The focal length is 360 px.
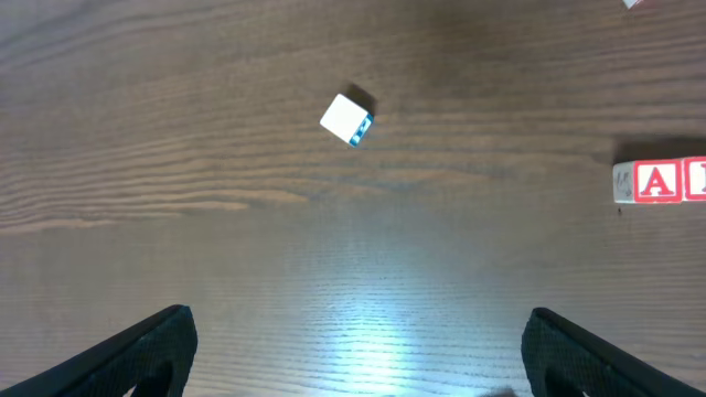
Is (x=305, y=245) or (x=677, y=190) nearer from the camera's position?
(x=677, y=190)

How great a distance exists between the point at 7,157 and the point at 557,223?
1.926 feet

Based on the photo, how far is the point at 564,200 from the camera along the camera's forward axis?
0.29 m

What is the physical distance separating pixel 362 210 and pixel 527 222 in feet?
0.46

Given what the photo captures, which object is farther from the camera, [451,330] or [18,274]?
[18,274]

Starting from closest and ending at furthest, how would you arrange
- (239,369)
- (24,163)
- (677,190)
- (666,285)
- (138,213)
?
(677,190) → (666,285) → (239,369) → (138,213) → (24,163)

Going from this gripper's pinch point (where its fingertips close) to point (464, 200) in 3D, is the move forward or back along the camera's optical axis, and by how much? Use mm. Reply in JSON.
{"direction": "forward", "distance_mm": 210}

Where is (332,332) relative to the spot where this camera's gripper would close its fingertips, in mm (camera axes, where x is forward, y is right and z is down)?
(236, -20, 89)

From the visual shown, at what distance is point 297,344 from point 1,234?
0.38 metres

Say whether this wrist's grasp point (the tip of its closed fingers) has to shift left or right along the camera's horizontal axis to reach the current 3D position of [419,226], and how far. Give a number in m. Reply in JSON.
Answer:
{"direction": "right", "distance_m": 0.057}

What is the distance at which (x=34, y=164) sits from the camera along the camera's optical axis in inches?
15.91

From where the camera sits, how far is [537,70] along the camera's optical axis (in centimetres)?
29.2

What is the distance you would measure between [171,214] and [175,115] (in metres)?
0.10

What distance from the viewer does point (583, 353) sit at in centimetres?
7.1

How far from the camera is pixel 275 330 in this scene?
0.34 m

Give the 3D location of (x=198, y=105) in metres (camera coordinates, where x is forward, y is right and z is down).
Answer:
(0.358, -0.158, -0.095)

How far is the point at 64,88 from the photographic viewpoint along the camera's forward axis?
0.39 meters

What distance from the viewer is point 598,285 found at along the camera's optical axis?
0.933ft

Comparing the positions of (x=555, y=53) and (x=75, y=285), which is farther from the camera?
(x=75, y=285)

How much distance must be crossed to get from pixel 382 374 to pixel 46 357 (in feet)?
1.26

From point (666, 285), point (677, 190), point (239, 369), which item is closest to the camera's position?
point (677, 190)

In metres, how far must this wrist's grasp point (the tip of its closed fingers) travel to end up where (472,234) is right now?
0.23

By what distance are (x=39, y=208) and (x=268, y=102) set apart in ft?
0.99

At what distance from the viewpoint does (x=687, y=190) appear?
0.24 meters

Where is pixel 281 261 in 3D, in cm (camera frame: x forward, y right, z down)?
(34.1, -7.0, 5.9)

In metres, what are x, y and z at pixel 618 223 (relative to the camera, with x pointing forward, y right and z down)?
(0.281, 0.208, 0.019)

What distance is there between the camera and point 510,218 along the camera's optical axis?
0.977 feet
